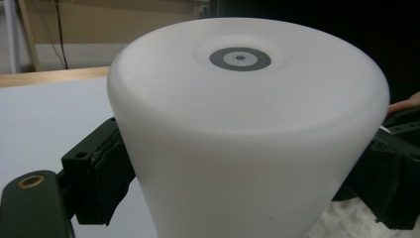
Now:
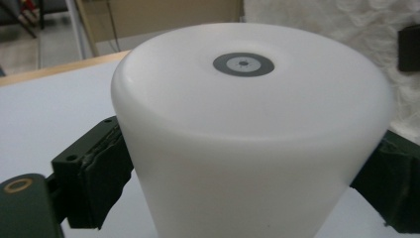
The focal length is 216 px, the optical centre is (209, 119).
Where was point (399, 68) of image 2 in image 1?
hidden
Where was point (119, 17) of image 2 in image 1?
[68, 22]
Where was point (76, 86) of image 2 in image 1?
[20, 106]
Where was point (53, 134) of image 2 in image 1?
out of view
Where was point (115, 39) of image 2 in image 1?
[60, 44]
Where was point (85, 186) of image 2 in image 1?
on the gripper
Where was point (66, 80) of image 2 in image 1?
[6, 97]
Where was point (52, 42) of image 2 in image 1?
out of view
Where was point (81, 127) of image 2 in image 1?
[26, 156]
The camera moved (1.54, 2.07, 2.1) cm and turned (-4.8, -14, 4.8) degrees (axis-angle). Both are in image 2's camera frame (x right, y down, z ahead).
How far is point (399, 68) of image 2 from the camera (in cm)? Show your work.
Same point in image 1: hidden, so can't triangulate
Depth ~ 11.4 cm
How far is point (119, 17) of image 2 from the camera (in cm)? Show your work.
Same point in image 1: (68, 22)
Lens distortion: small
Without the rotation = (68, 22) rotated by (4.8, 14, -4.8) degrees = (123, 22)
Disparity in y = 22 - 17 = 5 px, too small to triangulate
Depth ~ 136.4 cm
